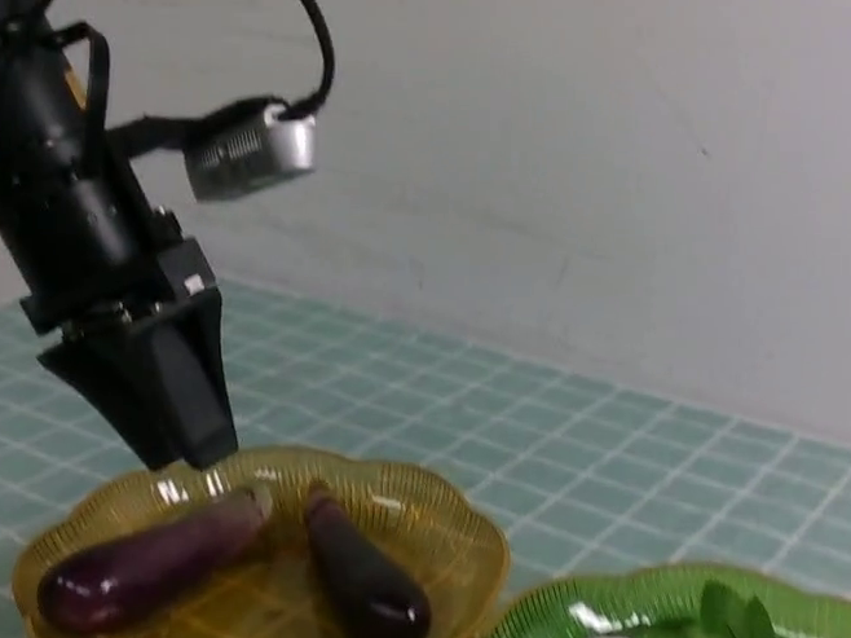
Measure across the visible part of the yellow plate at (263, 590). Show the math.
True span ≈ 25.8 cm
Edge pixels: (13, 590), (501, 590)
Span in pixels = 501 − 13 = 488 px
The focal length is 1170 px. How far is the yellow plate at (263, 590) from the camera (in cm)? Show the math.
Distance from the camera = focal length × true span ÷ span in pixels = 1170 × 25.8 ÷ 488 = 61.9 cm
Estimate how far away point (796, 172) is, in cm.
82.6
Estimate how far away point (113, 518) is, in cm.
67.6
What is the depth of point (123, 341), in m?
0.472
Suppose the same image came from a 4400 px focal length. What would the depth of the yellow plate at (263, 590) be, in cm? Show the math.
Distance from the camera = focal length × true span ÷ span in pixels = 4400 × 25.8 ÷ 488 = 232.6 cm
